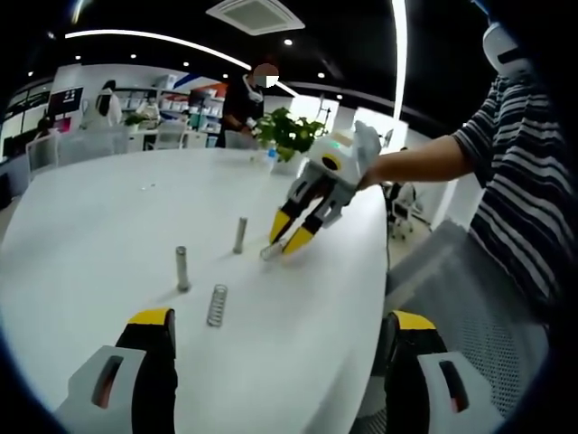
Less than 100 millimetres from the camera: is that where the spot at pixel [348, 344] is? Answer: no
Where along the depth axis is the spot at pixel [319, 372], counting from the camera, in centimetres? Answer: Maybe 14.3 centimetres.
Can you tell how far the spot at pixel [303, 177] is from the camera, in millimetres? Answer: 270 millimetres, roughly.
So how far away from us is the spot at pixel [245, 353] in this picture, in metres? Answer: About 0.148 metres.
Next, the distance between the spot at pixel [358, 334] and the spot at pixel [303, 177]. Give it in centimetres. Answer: The distance is about 22.5 centimetres.
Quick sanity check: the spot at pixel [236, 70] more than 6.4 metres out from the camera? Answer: no
